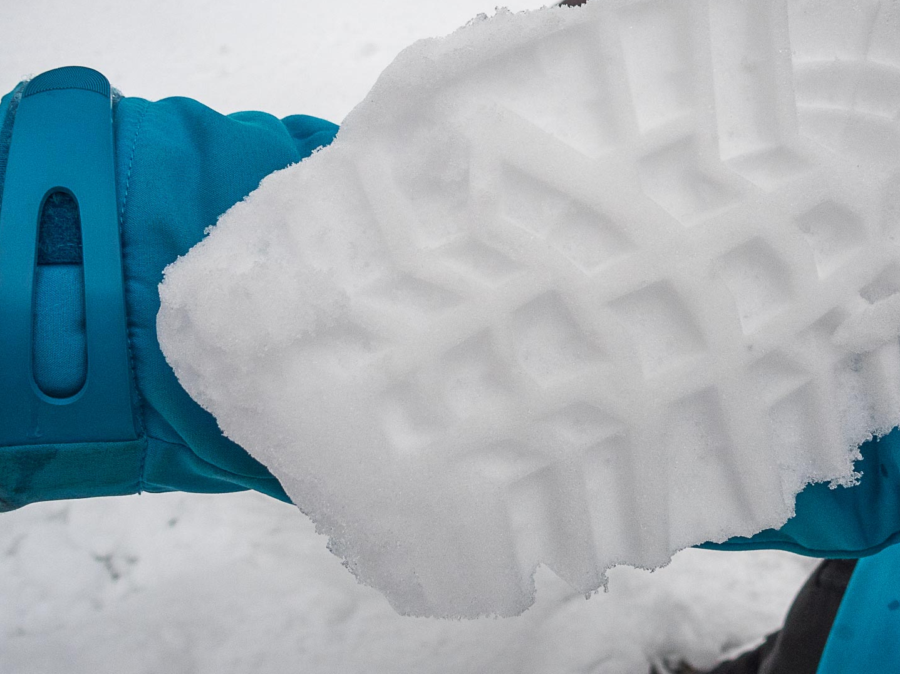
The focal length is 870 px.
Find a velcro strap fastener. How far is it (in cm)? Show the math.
Position in the image: (29, 179)
Opposite edges: (54, 442), (65, 67)
Size in pixels = sqrt((65 - 54)^2 + (442 - 67)^2) = 375 px
Physical size: about 9.7 cm
Depth = focal length * physical size / size in pixels = 870 * 9.7 / 375 = 22.5 cm
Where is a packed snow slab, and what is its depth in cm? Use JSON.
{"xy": [609, 281], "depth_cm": 20.3}
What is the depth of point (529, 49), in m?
0.212
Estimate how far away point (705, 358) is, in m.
0.204
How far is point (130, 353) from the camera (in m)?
0.225
